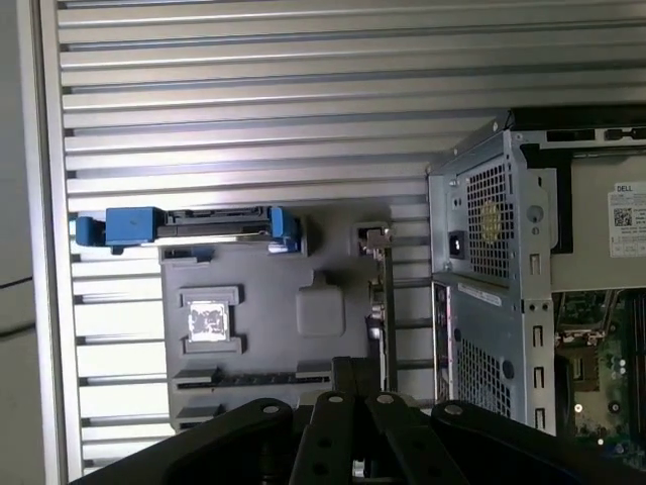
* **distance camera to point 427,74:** 376 mm
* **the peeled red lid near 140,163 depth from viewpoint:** not in this picture
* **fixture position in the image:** 324,262
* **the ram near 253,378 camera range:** 366 mm
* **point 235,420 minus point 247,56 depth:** -276 mm
